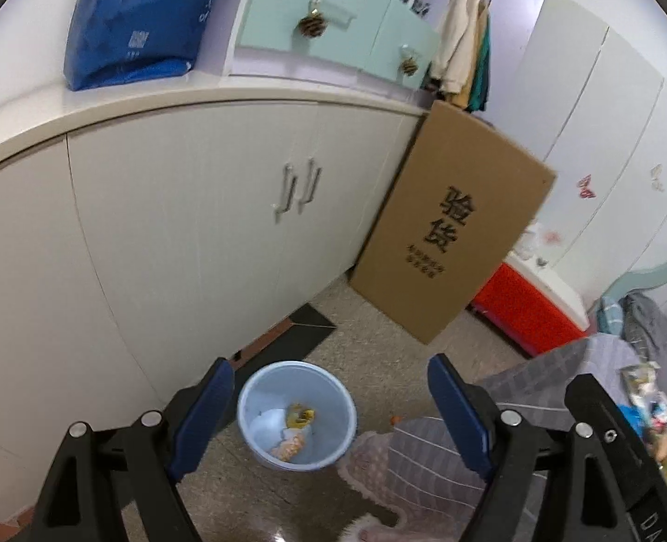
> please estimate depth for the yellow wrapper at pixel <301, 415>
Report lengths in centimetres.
71.1 cm.
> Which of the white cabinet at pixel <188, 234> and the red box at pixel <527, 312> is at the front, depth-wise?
The white cabinet.
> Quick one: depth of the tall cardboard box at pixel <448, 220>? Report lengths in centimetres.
86.2 cm.
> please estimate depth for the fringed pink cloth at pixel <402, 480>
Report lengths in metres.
0.358 m.
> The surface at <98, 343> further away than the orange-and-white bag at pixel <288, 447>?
No.
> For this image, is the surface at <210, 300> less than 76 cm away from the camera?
Yes.
